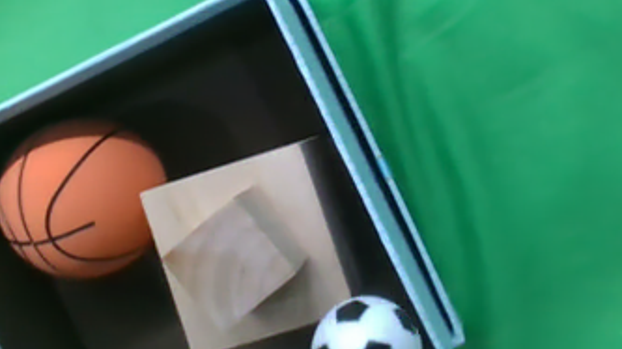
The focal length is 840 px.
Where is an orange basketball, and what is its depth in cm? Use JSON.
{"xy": [83, 167], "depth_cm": 29.2}
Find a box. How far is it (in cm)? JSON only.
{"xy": [225, 83], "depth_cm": 34.4}
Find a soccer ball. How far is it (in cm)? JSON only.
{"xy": [365, 346], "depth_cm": 25.2}
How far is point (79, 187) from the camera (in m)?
0.290
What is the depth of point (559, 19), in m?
0.335
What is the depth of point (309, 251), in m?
0.282
